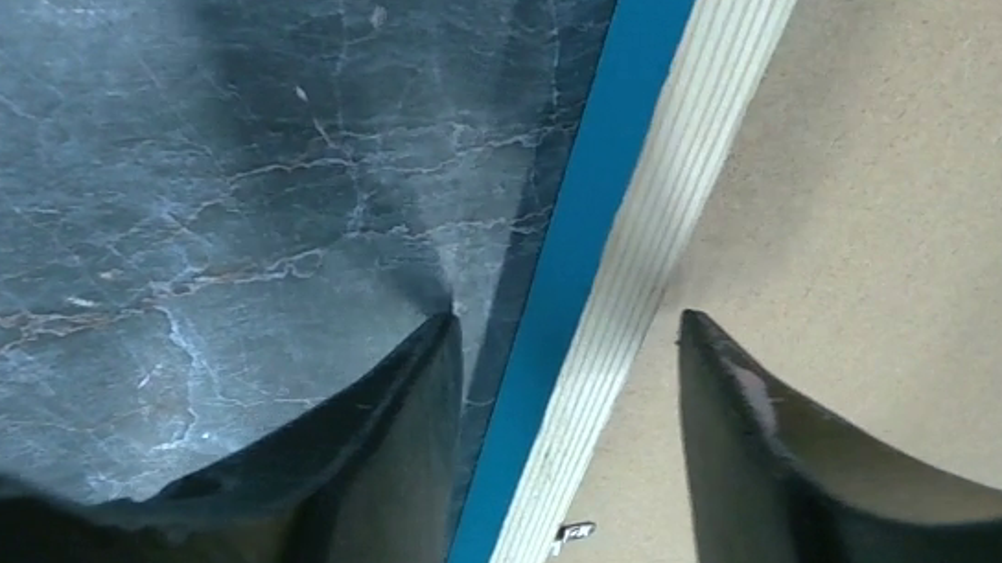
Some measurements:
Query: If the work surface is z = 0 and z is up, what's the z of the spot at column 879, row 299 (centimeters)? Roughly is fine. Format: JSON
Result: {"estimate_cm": 0}
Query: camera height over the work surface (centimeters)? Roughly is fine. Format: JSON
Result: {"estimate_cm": 10}
